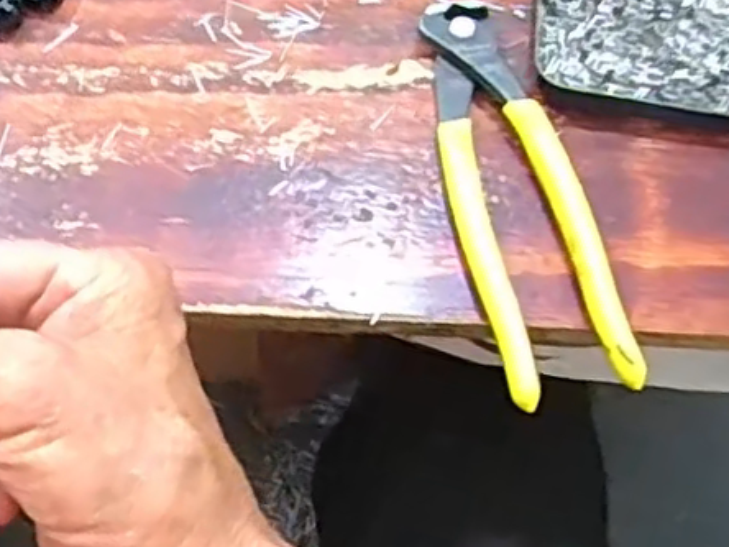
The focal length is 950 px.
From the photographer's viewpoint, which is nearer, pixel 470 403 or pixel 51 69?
pixel 51 69

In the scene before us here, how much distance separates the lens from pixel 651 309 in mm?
347

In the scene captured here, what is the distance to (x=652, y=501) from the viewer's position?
101.5cm

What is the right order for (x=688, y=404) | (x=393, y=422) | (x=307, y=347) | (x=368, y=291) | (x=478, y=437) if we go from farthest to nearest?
(x=688, y=404), (x=307, y=347), (x=393, y=422), (x=478, y=437), (x=368, y=291)

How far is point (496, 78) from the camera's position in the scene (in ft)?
1.233

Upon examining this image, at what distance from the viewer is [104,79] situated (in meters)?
0.378

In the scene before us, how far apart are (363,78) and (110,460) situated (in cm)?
21.7

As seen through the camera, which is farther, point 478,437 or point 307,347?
point 307,347

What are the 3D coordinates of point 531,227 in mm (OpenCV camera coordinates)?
(62, -17, 361)

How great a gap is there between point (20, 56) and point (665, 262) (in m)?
0.265

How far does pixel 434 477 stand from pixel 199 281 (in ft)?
0.617

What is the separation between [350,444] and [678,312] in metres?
0.233

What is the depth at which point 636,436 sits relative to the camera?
103.6cm

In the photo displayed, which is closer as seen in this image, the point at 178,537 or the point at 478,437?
the point at 178,537

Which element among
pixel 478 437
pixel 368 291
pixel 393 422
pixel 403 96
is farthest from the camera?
pixel 393 422

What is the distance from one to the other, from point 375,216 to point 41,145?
0.430 feet

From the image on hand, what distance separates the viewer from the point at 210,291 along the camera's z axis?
340 mm

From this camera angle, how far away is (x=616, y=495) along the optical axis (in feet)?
3.405

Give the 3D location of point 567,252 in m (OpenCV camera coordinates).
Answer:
(0.073, -0.007, 0.348)

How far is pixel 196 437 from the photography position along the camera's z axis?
0.743ft

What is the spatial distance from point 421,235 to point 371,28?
9.7 centimetres

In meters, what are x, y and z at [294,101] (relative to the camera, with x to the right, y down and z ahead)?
(-0.028, -0.068, 0.379)

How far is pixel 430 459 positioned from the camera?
475 millimetres
